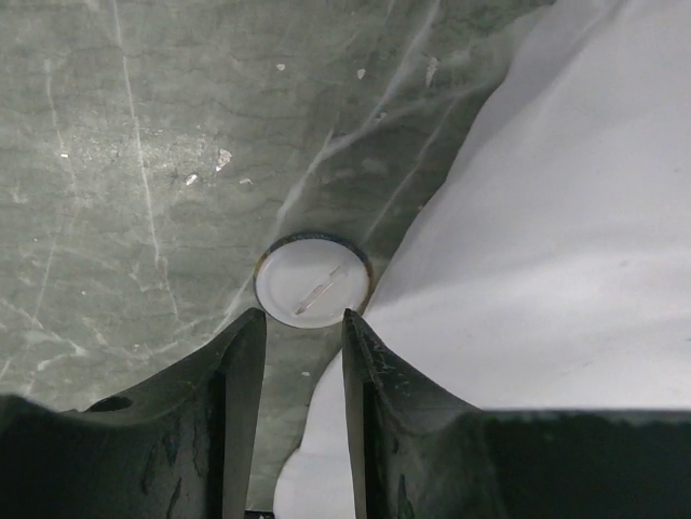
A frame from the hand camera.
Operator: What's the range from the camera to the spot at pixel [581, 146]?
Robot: 0.143 m.
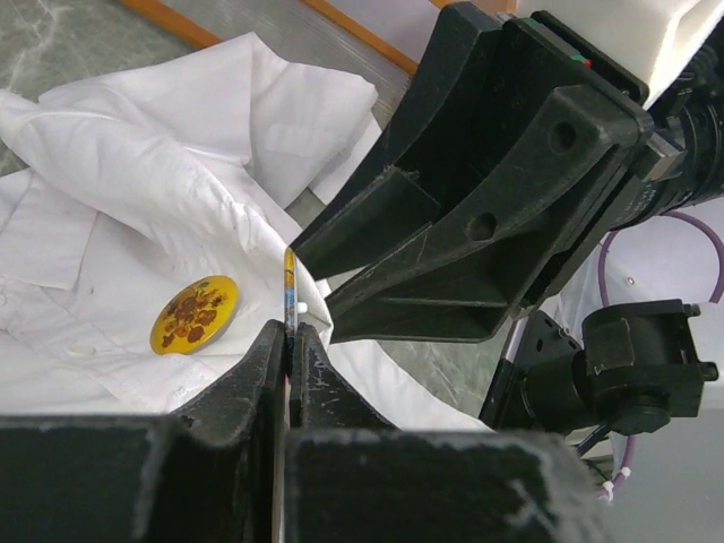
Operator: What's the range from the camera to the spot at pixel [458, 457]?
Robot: 0.033 m.
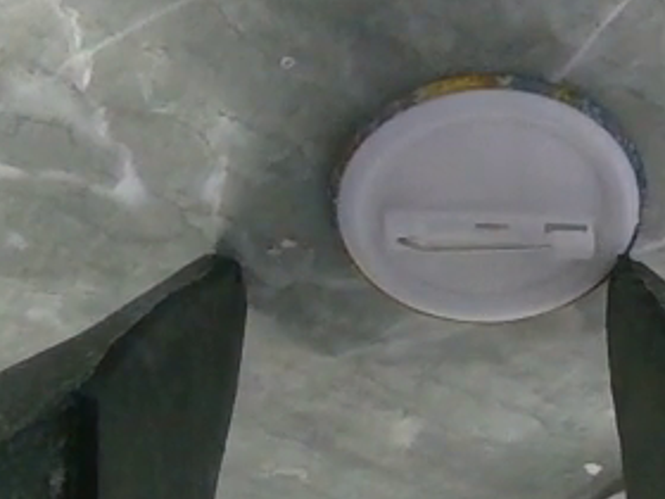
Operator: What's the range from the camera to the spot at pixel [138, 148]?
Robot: 0.141 m.
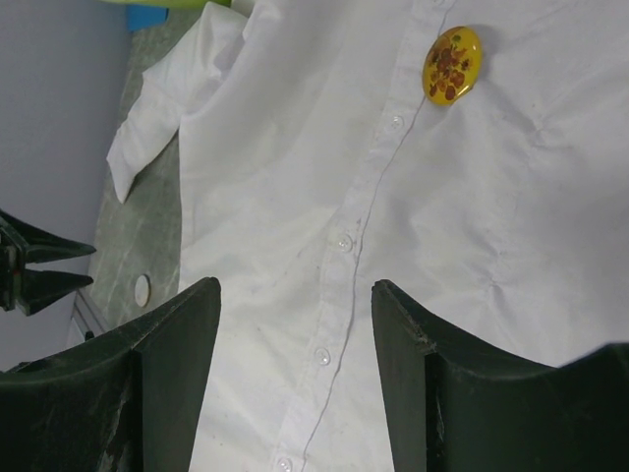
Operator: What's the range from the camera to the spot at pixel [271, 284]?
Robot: 0.355 m.
